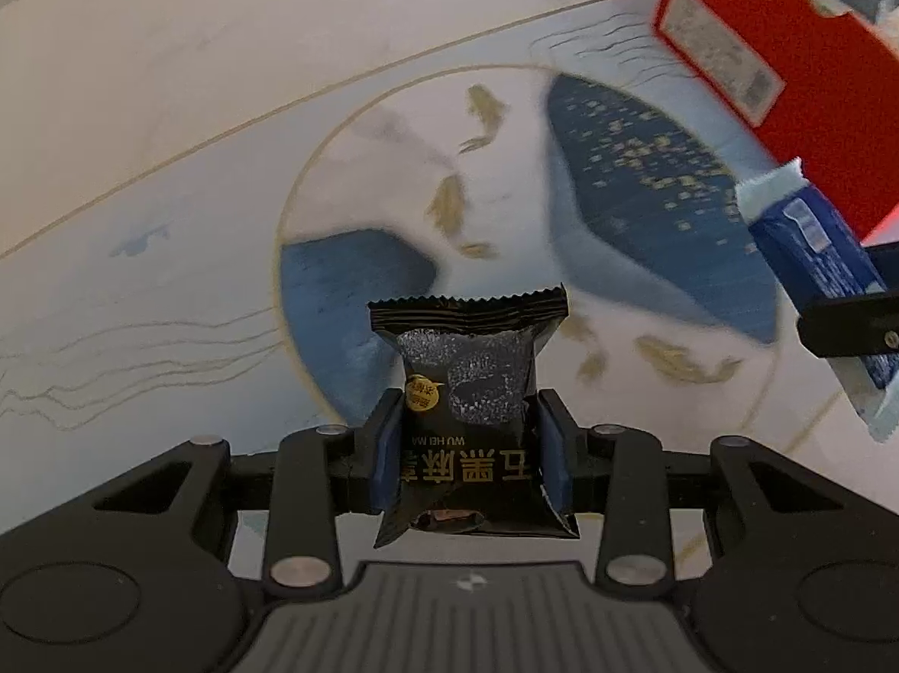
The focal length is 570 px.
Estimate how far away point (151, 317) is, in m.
0.226
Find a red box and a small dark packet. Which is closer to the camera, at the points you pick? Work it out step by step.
Red box: at (825, 94), depth: about 25.5 cm
Small dark packet: at (468, 438), depth: about 12.6 cm
Depths: 12.6 < 25.5
Answer: small dark packet
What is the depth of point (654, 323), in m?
0.246
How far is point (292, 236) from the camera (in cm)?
25.3
